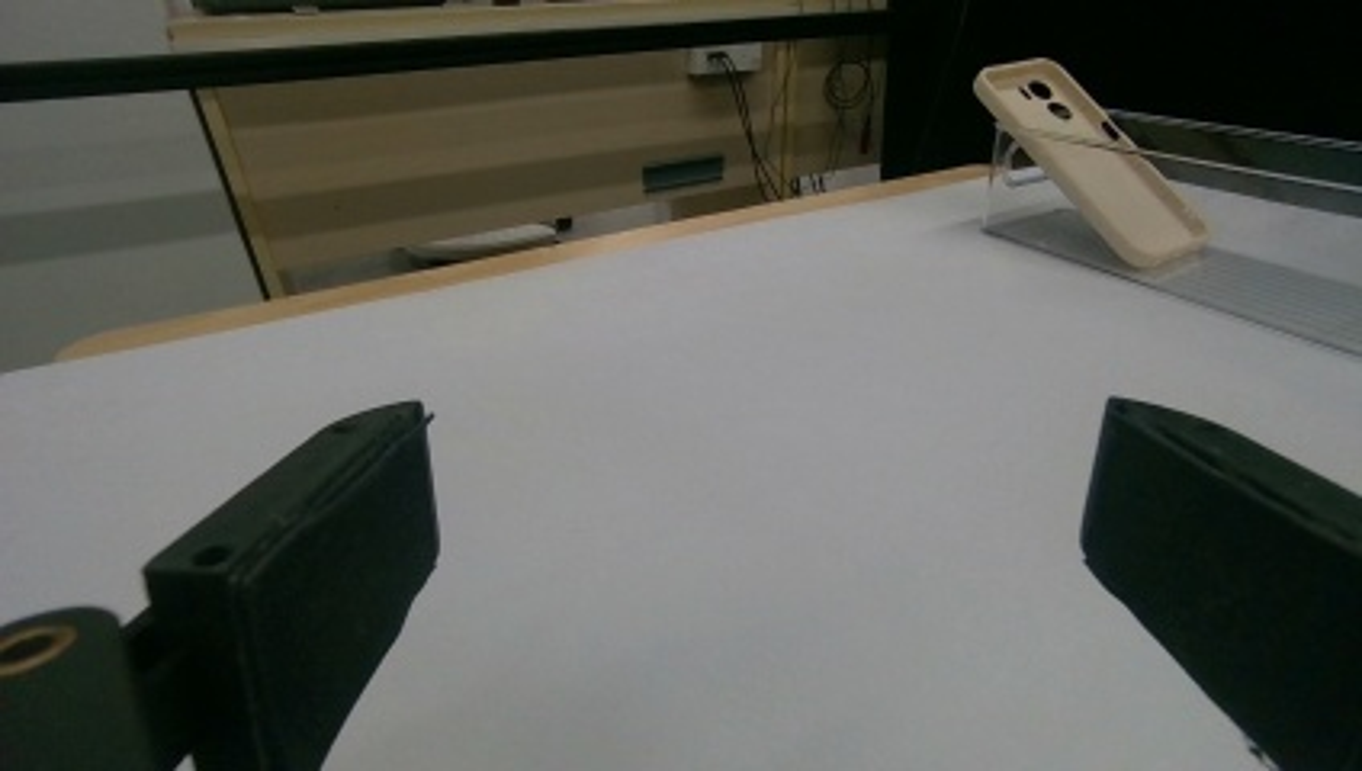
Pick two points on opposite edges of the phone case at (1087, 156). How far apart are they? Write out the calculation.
True size ≈ 16.9 cm
Edge pixels: (1003, 65), (1176, 254)
Size in the image = √((1176 - 1003)² + (254 - 65)²) = 256 px
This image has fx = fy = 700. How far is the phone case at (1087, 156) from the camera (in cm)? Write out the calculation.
Distance from the camera = focal length × true size / size in the image = 700 × 16.9 / 256 = 46.2 cm
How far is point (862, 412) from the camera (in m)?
0.293
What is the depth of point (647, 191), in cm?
161.2
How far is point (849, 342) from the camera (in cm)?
34.9
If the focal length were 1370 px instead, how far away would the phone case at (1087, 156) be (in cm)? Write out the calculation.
Distance from the camera = focal length × true size / size in the image = 1370 × 16.9 / 256 = 90.4 cm
